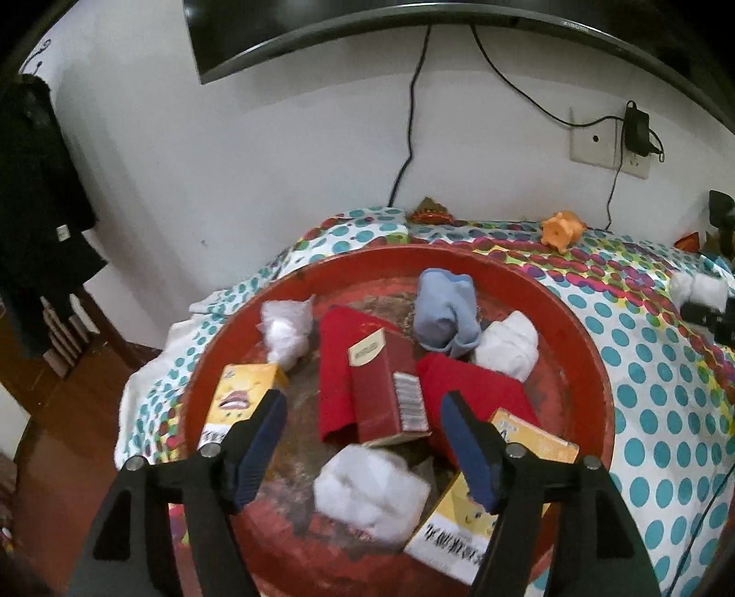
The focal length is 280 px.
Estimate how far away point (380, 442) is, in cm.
13.7
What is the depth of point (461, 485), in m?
0.108
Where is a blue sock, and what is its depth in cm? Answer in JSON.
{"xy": [443, 312], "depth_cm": 19.2}
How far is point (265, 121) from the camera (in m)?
0.362
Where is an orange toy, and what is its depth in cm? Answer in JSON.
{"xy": [560, 229], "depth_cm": 29.0}
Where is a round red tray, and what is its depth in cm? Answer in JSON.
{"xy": [592, 362], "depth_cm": 15.1}
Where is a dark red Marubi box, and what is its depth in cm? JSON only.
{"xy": [386, 391], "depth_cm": 14.2}
